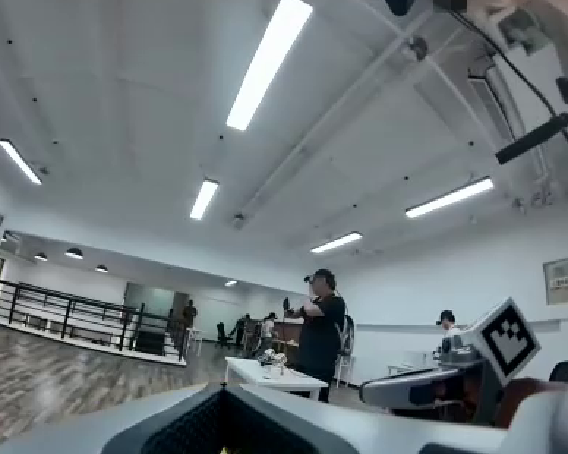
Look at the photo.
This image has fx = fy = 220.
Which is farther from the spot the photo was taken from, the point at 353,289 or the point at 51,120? the point at 353,289
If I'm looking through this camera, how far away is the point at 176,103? 2.63 metres
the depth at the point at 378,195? 3.90 metres
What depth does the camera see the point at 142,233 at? 4.12 metres
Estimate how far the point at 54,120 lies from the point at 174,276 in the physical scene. 4.20 metres
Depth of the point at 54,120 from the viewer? 2.33 metres
